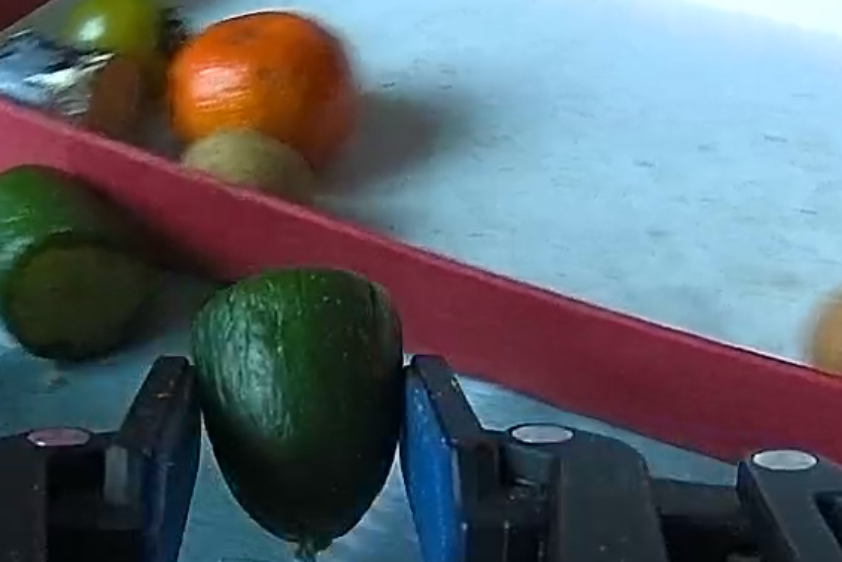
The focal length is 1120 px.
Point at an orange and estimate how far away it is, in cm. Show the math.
Location: (271, 76)
Edge pixels: (169, 66), (355, 98)
Span in pixels = sqrt((355 - 169)**2 + (98 - 66)**2) = 189 px
Physical span ~ 4.5 cm
Depth = focal length * physical span / span in pixels = 1120 * 4.5 / 189 = 26.7 cm
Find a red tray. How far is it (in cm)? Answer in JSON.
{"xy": [660, 103], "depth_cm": 29.2}
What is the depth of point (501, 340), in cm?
20.2
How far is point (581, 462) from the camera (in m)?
0.089
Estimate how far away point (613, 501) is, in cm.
8.2
